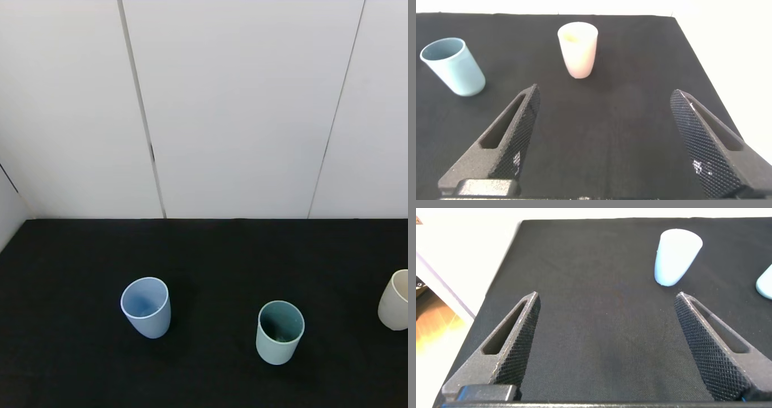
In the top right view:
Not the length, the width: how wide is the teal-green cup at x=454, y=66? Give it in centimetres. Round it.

7 centimetres

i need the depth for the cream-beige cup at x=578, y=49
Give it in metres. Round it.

0.35 metres

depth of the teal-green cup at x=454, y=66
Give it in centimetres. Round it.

32 centimetres

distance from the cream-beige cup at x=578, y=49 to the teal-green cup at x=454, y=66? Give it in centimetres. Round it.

23 centimetres

